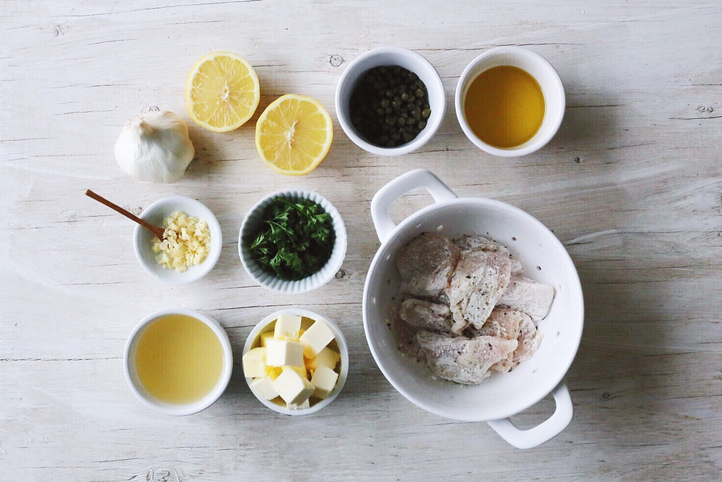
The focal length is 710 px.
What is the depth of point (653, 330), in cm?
60.1
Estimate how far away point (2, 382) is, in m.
0.621
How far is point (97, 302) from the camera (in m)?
0.612
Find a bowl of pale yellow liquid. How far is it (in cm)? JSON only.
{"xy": [509, 101], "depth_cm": 57.3}
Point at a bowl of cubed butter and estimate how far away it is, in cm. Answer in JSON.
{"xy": [295, 361], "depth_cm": 54.2}
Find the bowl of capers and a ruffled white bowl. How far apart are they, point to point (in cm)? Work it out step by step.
Bowl of capers: pixel (391, 100), depth ≈ 57.0 cm
Ruffled white bowl: pixel (310, 279), depth ≈ 56.7 cm
Difference across the image ≈ 15.8 cm
Depth difference = 57.0 − 56.7 = 0.3 cm
Distance = √(difference across the image² + depth difference²) = √(15.8² + 0.3²) = 15.8 cm
